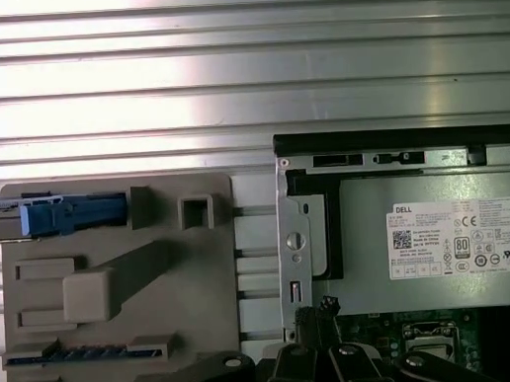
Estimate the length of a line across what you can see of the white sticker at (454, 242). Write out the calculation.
Real span ≈ 4.2 cm
Edges: (452, 201), (457, 275)
Span in the image = √((457 - 452)² + (275 - 201)²) = 74 px
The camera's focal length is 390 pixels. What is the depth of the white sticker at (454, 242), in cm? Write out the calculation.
Depth = focal length × real span / span in the image = 390 × 4.2 / 74 = 22.1 cm
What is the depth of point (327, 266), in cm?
20.7
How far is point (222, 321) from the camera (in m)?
0.365
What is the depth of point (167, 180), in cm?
37.0
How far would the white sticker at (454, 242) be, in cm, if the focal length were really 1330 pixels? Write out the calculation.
Depth = focal length × real span / span in the image = 1330 × 4.2 / 74 = 75.5 cm
